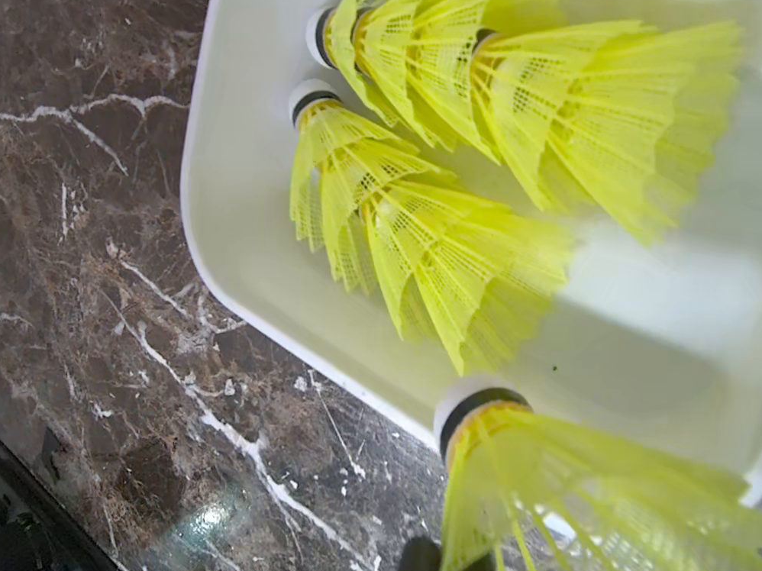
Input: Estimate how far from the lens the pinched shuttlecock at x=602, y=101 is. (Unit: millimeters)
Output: Maybe 152 mm.
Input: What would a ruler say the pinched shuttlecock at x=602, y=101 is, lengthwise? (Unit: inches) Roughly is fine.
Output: I make the pinched shuttlecock at x=602, y=101 about 3 in.
